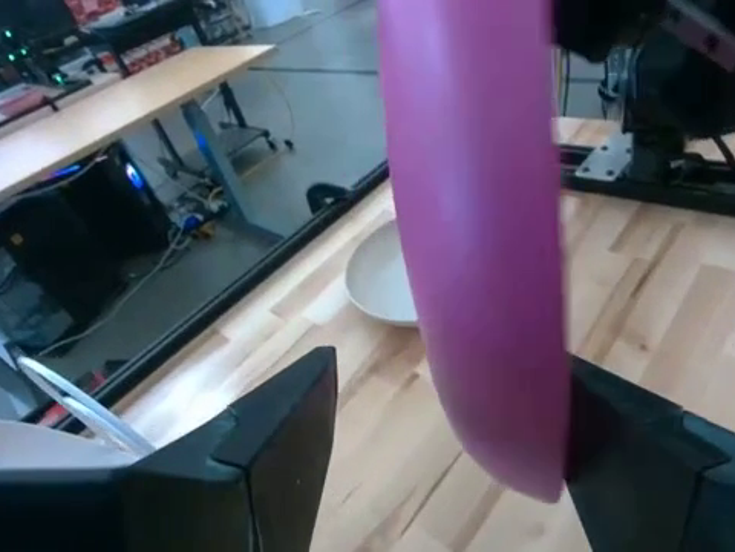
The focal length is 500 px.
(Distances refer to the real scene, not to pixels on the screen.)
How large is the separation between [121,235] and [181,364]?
2167 millimetres

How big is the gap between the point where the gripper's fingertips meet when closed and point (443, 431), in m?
0.32

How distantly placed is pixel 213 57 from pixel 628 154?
196.5 centimetres

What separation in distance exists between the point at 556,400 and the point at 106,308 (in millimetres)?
2587

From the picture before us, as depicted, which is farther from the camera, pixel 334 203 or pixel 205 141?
pixel 205 141

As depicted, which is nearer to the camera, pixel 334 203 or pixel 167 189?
pixel 334 203

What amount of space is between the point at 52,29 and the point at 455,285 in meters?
3.18

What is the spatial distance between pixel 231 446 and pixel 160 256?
269.6cm

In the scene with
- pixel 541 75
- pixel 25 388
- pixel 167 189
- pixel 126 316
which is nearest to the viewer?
pixel 541 75

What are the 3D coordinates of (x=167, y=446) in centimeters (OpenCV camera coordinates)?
(-2.5, 2.2, 6.4)

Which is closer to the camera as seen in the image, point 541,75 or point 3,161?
point 541,75

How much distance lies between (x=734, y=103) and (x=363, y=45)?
4.66m

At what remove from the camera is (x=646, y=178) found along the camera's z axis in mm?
534

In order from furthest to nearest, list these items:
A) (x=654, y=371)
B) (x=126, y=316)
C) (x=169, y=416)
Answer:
1. (x=126, y=316)
2. (x=169, y=416)
3. (x=654, y=371)

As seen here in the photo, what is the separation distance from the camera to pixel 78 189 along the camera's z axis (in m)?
2.29

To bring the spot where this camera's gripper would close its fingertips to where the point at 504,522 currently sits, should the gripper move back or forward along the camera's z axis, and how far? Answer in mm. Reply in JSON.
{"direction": "forward", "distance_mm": 232}

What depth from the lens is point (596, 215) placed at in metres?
0.56

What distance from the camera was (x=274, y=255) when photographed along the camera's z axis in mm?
666

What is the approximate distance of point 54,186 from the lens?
214.4 cm

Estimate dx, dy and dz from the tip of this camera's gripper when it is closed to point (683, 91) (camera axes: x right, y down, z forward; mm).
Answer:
(113, -95, 86)

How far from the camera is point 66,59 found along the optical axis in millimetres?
2519

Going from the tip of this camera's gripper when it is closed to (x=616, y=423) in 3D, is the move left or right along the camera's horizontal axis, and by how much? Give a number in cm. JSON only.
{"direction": "right", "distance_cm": 2.1}

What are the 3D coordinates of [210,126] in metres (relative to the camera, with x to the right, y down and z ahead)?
(-0.693, -0.661, 2.237)

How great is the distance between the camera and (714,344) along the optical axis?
0.39 m

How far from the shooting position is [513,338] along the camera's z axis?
70 mm

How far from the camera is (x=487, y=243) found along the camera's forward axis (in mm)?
67

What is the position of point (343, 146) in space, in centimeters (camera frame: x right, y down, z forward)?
(-14.0, -78.5, 303.2)
